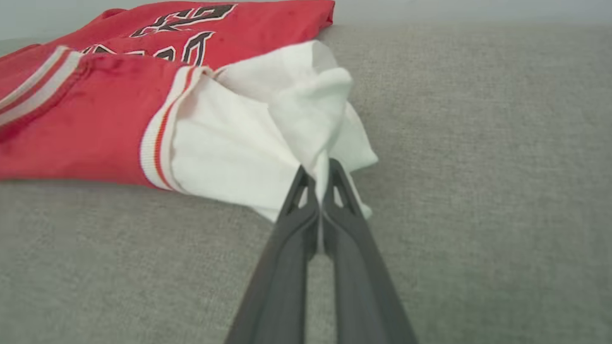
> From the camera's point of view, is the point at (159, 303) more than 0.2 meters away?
no
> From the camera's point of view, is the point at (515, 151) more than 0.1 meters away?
yes
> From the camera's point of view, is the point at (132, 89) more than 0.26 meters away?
no
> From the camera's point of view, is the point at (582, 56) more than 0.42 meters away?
no
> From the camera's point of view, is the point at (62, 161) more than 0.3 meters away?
no
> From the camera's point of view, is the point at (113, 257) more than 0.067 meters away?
yes
